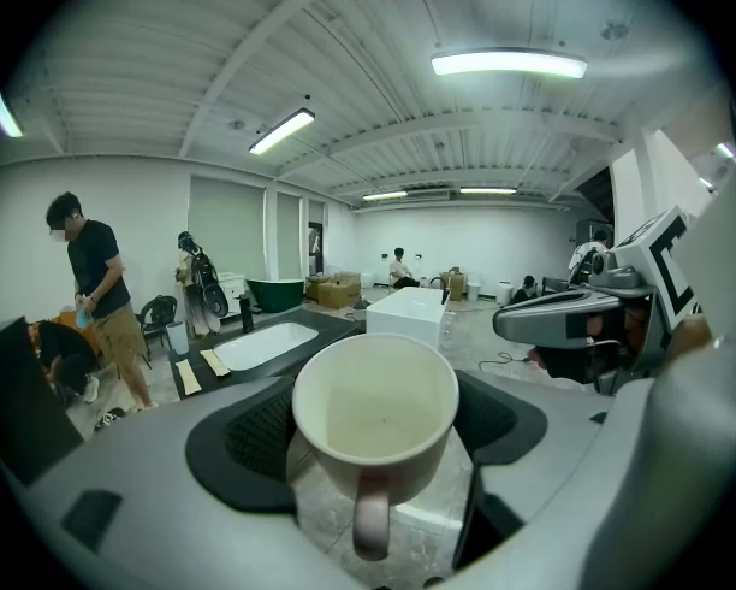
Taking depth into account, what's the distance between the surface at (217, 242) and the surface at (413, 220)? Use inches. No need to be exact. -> Around 182in, point to point.
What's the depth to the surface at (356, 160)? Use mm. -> Around 2803mm.
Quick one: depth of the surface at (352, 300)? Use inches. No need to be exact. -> Approximately 148in.
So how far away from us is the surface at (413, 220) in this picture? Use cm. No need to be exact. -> I'd estimate 478cm.
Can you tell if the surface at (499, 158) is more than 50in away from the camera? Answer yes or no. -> Yes.
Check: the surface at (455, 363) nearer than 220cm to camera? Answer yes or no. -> Yes.
